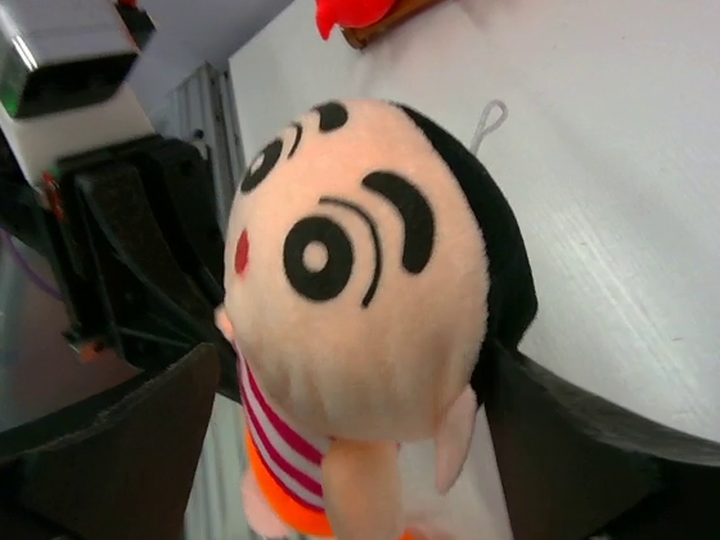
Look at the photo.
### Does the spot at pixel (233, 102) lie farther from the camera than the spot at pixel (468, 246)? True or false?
True

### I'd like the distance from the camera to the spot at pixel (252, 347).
5.7 inches

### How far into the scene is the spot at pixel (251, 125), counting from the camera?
25.9 inches

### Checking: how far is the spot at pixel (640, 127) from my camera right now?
14.0 inches

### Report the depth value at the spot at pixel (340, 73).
23.3 inches

